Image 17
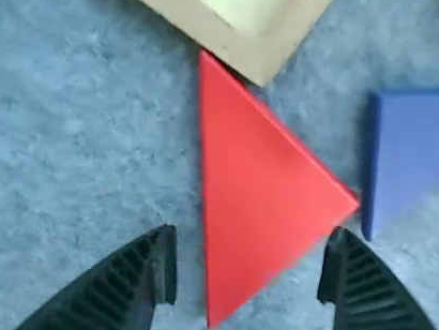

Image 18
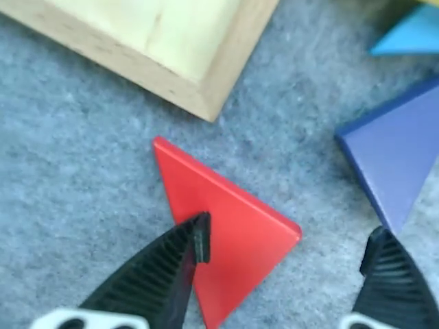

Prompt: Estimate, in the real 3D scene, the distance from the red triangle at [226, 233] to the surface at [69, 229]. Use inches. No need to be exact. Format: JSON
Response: {"estimate_in": 3}

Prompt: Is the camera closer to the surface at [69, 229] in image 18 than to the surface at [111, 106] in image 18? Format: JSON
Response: {"estimate": false}

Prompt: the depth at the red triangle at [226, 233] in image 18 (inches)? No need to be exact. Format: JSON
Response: {"estimate_in": 5}

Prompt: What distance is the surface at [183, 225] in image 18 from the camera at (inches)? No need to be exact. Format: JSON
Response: {"estimate_in": 4}

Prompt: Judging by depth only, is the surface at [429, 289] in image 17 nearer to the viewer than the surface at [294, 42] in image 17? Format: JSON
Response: {"estimate": false}

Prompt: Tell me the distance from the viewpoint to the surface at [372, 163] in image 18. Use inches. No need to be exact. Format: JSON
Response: {"estimate_in": 4}

